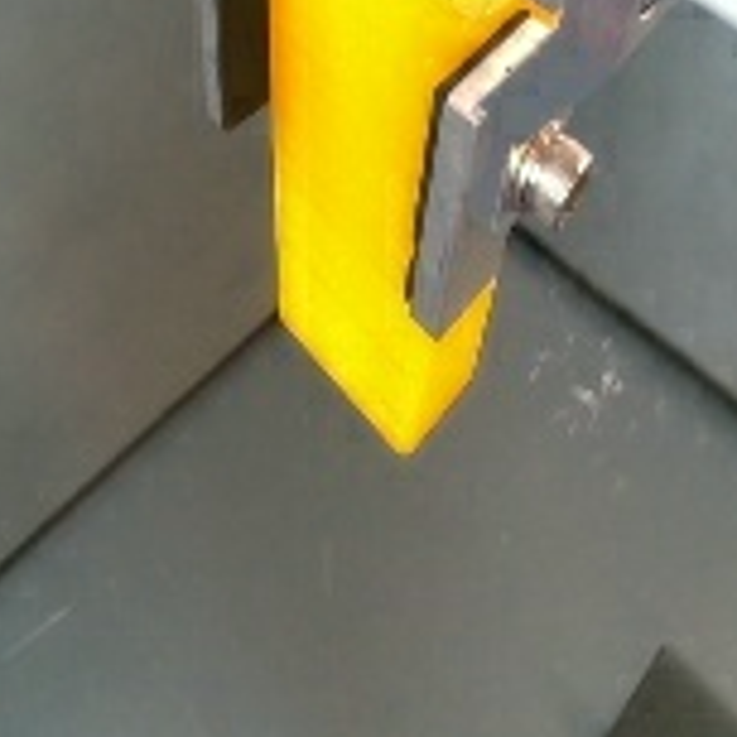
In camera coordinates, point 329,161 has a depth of 16cm.
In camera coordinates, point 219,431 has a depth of 35cm.
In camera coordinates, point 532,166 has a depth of 12cm.
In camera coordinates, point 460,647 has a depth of 31cm.
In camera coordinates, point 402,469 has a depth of 35cm.
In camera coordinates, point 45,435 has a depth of 32cm.
